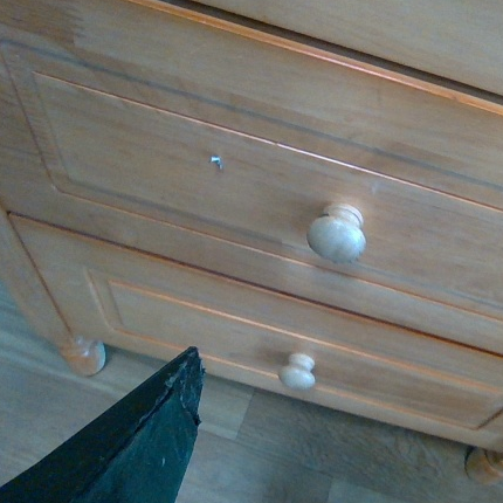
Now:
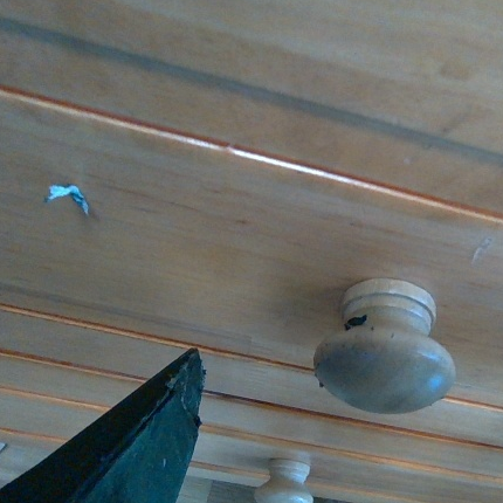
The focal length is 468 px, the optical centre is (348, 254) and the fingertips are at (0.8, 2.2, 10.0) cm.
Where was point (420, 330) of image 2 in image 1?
[351, 222]
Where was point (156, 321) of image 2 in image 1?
[237, 230]
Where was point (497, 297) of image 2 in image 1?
[387, 213]
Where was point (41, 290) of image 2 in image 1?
[187, 211]
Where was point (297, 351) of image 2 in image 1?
[304, 250]
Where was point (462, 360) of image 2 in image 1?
[382, 254]
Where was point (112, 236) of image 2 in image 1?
[228, 181]
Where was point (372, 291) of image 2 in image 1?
[333, 207]
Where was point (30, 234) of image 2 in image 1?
[192, 179]
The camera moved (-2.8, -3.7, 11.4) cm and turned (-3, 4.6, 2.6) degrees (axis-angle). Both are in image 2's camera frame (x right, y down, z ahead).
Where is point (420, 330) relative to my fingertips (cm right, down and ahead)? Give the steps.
Same point in image 1: (351, 222)
Lens distortion: small
Corrected for the turn = (351, 222) rotated by (3, -4.6, -2.6) degrees = (311, 198)
Shift in y = 198 − 330 = -132 px
Pixels from centre = 198 − 254 = -56 px
Depth = (focal length × move down − pixels from centre × move ahead) ÷ shift = (468 × (-3.7) − (-56) × 11.4) ÷ (-132) = (-1731.6 − (-638.4)) ÷ (-132) = -1093.2 ÷ (-132) = 8.3 cm
Right of the camera = (x − centre x) × depth ÷ focal length = (420 − 348) × 8.3 ÷ 468 = 1.3 cm
Down from the camera = (y − centre y) × depth ÷ focal length = (330 − 254) × 8.3 ÷ 468 = 1.3 cm
Offset = (right, down, depth) − fingertips = (1.3, 1.3, 8.3) − (0.8, 2.2, 10.0) = (0.5, -0.9, -1.7) cm
Between the fingers? maybe
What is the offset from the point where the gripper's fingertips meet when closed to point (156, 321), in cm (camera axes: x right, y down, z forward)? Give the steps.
Same point in image 1: (237, 230)
Lens distortion: small
Corrected for the turn = (237, 230) rotated by (3, -4.6, -2.6) degrees = (194, 211)
Shift in y = 211 − 321 = -110 px
Pixels from centre = 211 − 254 = -43 px
Depth = (focal length × move down − pixels from centre × move ahead) ÷ shift = (468 × (-3.7) − (-43) × 11.4) ÷ (-110) = (-1731.6 − (-490.2)) ÷ (-110) = -1241.4 ÷ (-110) = 11.3 cm
Right of the camera = (x − centre x) × depth ÷ focal length = (156 − 348) × 11.3 ÷ 468 = -4.6 cm
Down from the camera = (y − centre y) × depth ÷ focal length = (321 − 254) × 11.3 ÷ 468 = 1.6 cm
Offset = (right, down, depth) − fingertips = (-4.6, 1.6, 11.3) − (0.8, 2.2, 10.0) = (-5.4, -0.6, 1.3) cm
Between the fingers? no
